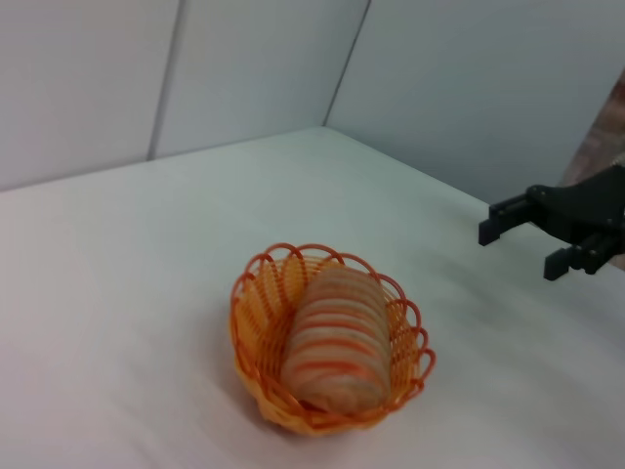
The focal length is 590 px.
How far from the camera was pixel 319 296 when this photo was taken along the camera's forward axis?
0.39 metres

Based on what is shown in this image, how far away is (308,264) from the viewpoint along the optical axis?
45.2 cm

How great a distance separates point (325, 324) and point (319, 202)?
0.33 meters

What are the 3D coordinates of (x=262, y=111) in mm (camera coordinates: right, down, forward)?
(-57, -163, 771)

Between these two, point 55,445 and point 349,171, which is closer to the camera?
point 55,445

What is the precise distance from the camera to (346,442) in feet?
1.18

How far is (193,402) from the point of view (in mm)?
347

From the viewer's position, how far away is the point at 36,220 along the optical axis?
460 millimetres

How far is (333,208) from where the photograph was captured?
67.0 cm

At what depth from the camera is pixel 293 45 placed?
75.1cm

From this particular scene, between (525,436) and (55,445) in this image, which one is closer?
(55,445)

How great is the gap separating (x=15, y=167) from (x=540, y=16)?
2.209 feet

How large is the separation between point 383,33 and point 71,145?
530mm

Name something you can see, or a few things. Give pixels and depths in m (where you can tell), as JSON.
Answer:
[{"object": "bread", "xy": [337, 337], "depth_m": 0.347}, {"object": "basket", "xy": [256, 364]}]

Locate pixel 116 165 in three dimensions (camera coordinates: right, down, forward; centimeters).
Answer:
(-18.5, -7.0, 58.4)

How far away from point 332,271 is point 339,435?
118 millimetres

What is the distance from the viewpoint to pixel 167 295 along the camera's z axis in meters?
0.43

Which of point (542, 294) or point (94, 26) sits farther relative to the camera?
point (542, 294)
